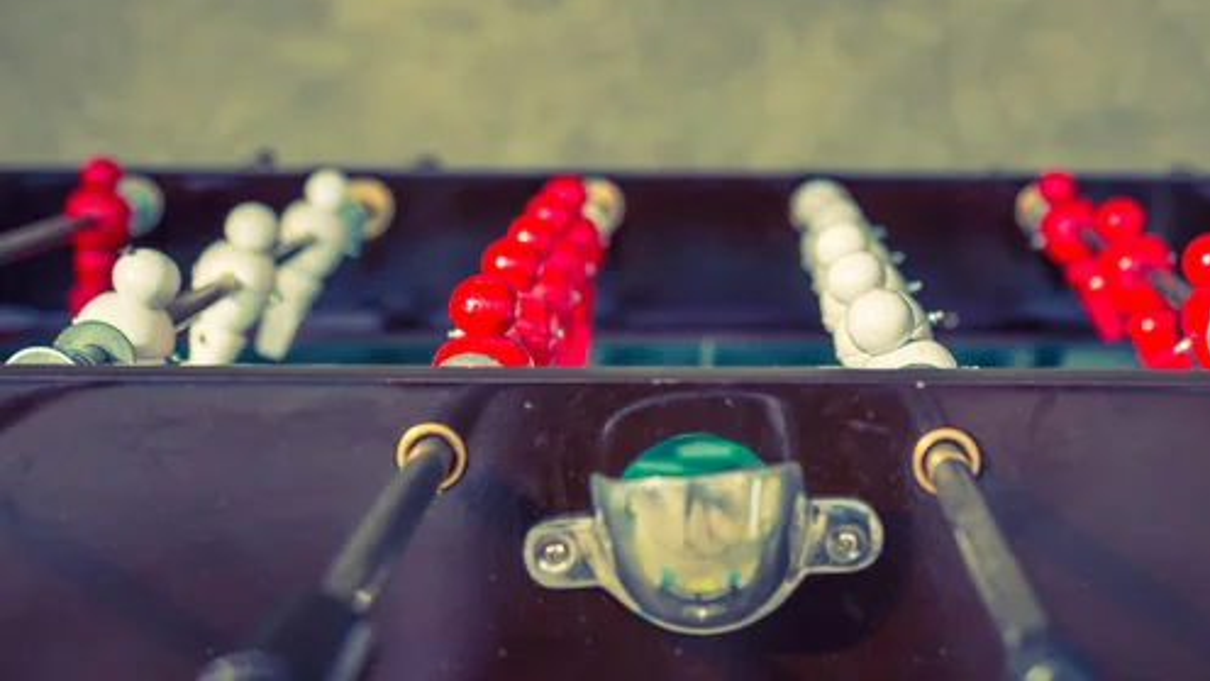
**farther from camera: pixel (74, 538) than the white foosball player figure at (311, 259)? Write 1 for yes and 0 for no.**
0

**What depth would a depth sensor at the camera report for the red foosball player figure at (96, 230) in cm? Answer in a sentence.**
The distance from the camera to the red foosball player figure at (96, 230) is 99.0 cm.

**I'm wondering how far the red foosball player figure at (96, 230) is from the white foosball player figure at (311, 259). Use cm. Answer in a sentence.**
The distance of the white foosball player figure at (311, 259) from the red foosball player figure at (96, 230) is about 11.2 cm.

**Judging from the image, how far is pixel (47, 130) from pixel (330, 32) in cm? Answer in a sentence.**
The actual distance between pixel (47, 130) and pixel (330, 32) is close to 21.1 cm.

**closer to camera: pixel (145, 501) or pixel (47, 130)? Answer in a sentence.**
In the depth comparison of pixel (145, 501) and pixel (47, 130), the closer one is pixel (145, 501).

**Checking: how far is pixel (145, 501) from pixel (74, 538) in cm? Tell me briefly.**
distance from pixel (145, 501) to pixel (74, 538) is roughly 2.9 cm

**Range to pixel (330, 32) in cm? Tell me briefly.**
Measured from the camera, pixel (330, 32) is 131.9 cm away.

